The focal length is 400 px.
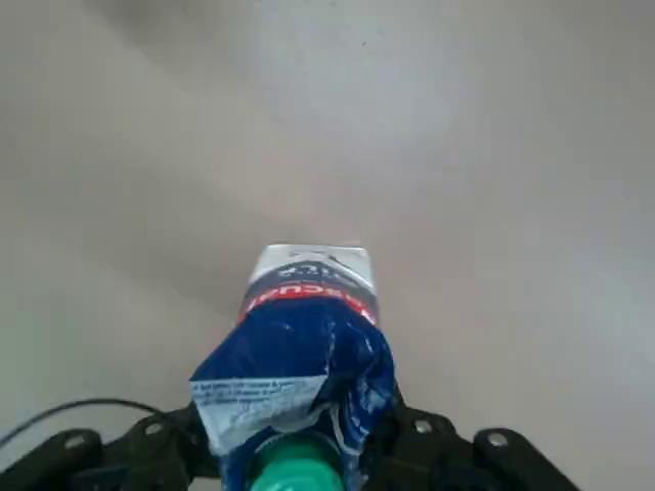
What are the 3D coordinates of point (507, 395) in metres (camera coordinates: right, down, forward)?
(0.145, 0.120, 0.324)

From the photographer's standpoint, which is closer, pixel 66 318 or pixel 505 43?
pixel 505 43

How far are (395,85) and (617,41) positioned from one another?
0.530 ft

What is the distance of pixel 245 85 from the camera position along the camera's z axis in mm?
282

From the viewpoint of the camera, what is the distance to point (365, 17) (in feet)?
0.904

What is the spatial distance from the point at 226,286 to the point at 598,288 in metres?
0.292

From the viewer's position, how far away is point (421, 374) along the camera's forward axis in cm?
32.0

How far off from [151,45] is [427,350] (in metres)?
0.305

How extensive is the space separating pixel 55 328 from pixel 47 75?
189mm

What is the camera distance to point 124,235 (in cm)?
29.8

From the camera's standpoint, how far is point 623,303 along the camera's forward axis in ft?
1.027

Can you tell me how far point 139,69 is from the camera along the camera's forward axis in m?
0.278

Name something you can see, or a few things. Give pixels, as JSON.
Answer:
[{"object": "carton", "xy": [308, 338]}]

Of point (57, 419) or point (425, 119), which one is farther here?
point (57, 419)

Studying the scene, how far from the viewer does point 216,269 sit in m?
0.303

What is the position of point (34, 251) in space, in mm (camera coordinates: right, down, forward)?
(-226, 1, 298)

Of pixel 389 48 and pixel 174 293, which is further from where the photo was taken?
pixel 174 293

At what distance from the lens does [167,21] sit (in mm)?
274
